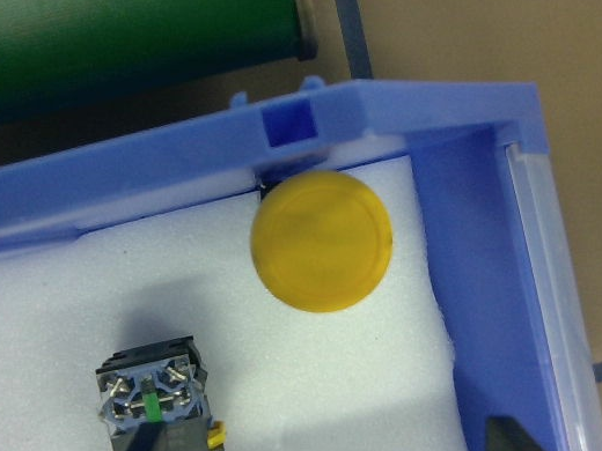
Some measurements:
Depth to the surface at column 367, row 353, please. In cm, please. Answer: The surface at column 367, row 353 sits about 22.6 centimetres away.
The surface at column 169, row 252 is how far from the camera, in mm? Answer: 216 millimetres, roughly.
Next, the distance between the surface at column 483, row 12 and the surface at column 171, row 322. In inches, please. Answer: I get 7.9 inches.
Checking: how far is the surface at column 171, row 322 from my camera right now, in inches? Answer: I'd estimate 8.5 inches.
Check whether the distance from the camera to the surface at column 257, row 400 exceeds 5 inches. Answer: yes
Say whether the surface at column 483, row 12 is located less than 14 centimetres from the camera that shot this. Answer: no
